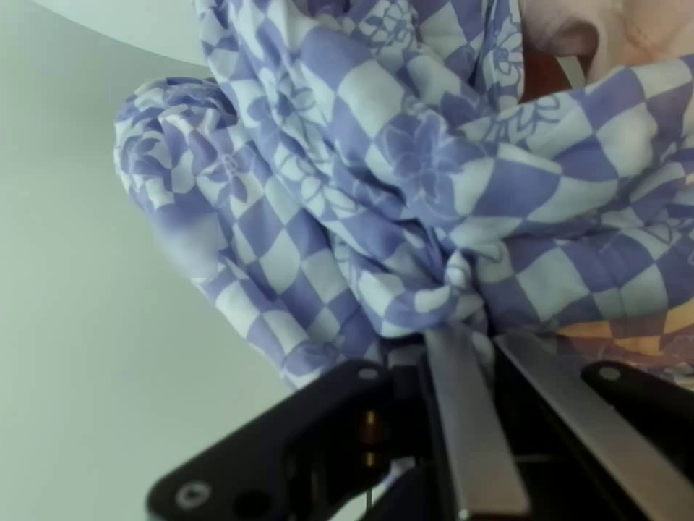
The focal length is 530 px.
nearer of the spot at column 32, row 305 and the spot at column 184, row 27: spot at column 184, row 27
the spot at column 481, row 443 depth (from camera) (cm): 8.7
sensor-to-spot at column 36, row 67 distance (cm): 124.9
